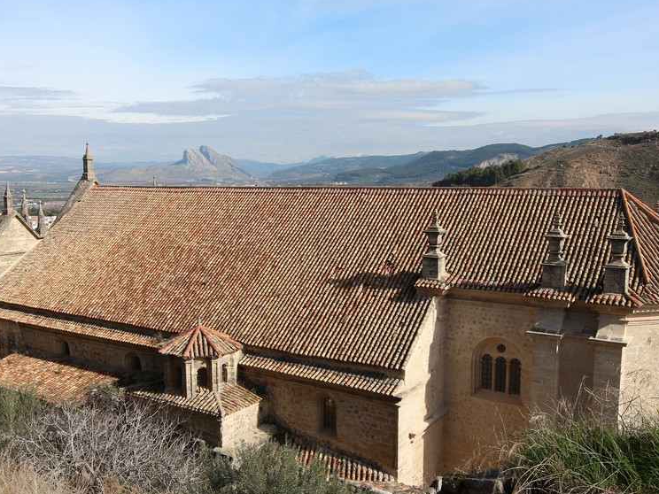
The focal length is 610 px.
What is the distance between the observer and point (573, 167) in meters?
72.3

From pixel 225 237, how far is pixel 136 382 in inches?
237

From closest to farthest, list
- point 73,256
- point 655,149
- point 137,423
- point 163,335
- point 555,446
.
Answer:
1. point 555,446
2. point 137,423
3. point 163,335
4. point 73,256
5. point 655,149

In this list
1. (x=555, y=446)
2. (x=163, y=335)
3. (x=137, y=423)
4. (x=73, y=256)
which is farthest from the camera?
(x=73, y=256)

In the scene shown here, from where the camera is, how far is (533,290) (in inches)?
635

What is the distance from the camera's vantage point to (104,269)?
23756mm

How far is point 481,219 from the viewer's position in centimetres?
1918

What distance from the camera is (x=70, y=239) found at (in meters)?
26.4

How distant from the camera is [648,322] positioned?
15621 millimetres

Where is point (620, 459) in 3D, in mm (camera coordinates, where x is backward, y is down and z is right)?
(-5905, 2057, 2816)

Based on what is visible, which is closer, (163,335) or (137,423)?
(137,423)

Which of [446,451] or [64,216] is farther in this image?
[64,216]

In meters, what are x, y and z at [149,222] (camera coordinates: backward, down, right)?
(-25.23, -1.00, -7.47)

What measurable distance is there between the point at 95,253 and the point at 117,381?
6.76 metres

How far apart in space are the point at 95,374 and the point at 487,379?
43.2 feet

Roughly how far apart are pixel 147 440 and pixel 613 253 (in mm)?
12434

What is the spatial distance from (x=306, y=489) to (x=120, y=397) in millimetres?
8137

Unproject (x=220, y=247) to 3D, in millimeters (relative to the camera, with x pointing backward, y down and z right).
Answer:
(-22291, 27, -4005)

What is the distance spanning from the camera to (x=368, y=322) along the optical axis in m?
17.6

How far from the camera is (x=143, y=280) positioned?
73.3 feet

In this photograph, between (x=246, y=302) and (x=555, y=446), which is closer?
(x=555, y=446)

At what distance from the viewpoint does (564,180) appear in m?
68.6

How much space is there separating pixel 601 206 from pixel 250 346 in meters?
11.2
